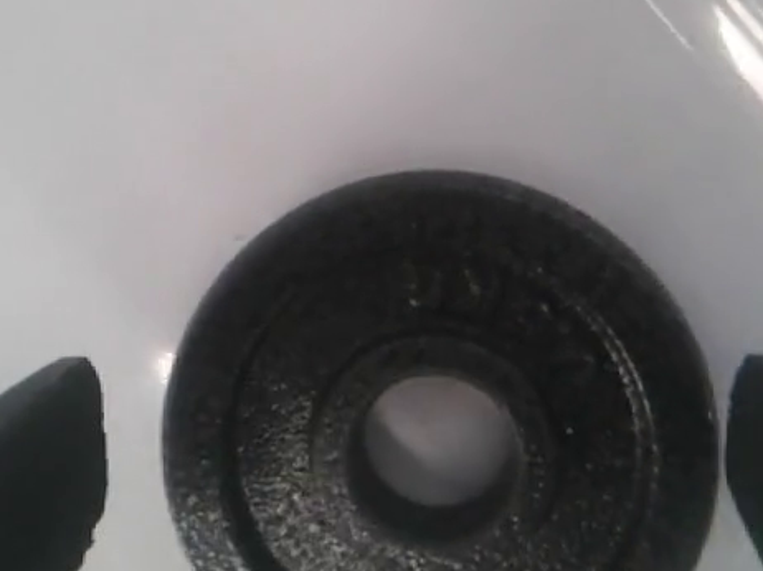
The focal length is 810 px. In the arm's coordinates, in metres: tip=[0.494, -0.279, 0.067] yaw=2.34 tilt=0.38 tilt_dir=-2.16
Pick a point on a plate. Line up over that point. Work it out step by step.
Plate: pixel (443, 416)
Going straight down, the gripper lands at: (428, 378)
Error right in the image: about 0.003 m
Error up in the image: about -0.007 m
Image right, in the arm's axes = (cos(yaw), sin(yaw)) = (cos(2.34), sin(2.34)) = (-0.696, 0.718)
Image up, in the arm's axes = (-sin(yaw), cos(yaw)) = (-0.718, -0.696)
Move = error right * image right + error up * image up = 0.003 * (-0.696, 0.718) + (-0.007) * (-0.718, -0.696) = (0.003, 0.007) m
Goal = tip + move = (0.494, -0.279) + (0.003, 0.007) = (0.497, -0.272) m
Distance to move = sqrt(0.003^2 + 0.007^2) = 0.008 m
Lined up to begin with (within 0.02 m)? 0.008 < 0.02, so yes
